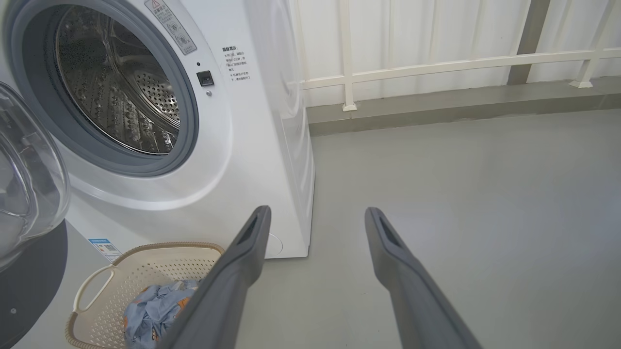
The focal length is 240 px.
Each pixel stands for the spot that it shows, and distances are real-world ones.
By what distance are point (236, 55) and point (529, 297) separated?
0.672m

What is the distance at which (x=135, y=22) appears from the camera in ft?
1.044

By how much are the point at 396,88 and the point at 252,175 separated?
1014 mm

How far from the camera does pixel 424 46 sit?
1027mm

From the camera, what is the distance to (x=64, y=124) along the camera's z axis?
17.19 inches

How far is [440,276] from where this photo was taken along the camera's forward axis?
0.514 meters

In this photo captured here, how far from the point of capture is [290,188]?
1.513ft

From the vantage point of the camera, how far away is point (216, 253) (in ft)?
1.678

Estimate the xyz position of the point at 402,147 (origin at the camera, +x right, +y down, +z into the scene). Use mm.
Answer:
(373, -101, 959)

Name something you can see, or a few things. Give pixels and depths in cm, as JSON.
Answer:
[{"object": "white railing", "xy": [435, 67], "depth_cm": 104.8}, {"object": "basket", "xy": [159, 246], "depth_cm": 54.6}]

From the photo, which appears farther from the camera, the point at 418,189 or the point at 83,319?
the point at 418,189

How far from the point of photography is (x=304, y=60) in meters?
1.081

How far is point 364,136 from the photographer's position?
108.6 cm

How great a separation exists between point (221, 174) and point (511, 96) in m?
1.258

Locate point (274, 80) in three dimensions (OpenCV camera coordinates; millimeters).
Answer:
(-56, -152, 398)

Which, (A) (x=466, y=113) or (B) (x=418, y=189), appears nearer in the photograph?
(B) (x=418, y=189)

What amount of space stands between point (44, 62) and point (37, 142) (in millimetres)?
162
